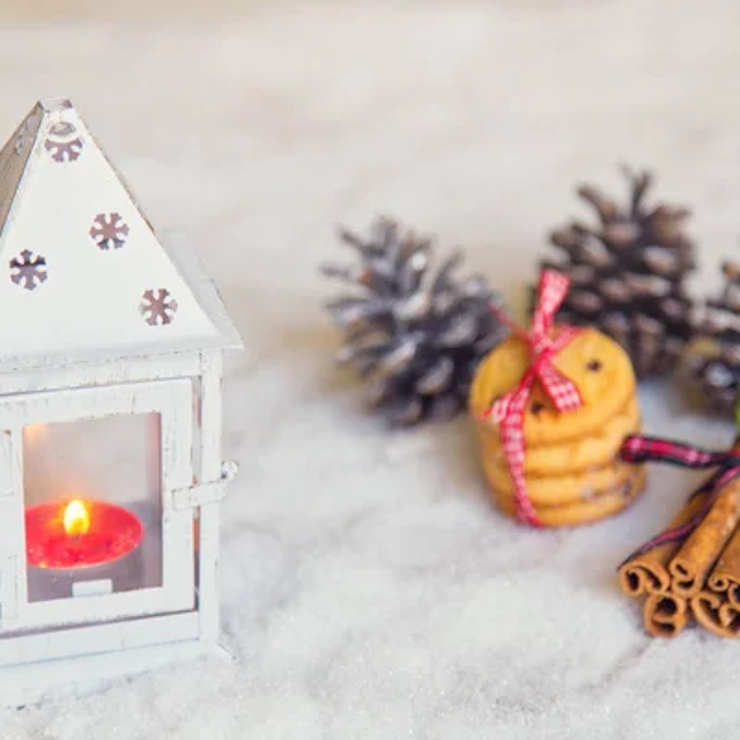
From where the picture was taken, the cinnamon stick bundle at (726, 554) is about 29 inches away.
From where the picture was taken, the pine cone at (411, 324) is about 33 inches away.
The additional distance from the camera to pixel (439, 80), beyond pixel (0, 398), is 15 inches.
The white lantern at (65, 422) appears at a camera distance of 27 inches.
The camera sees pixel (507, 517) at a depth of 32 inches.
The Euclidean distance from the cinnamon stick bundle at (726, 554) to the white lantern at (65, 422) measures 7 inches.
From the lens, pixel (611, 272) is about 34 inches away.
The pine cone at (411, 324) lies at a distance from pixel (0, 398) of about 7 inches.
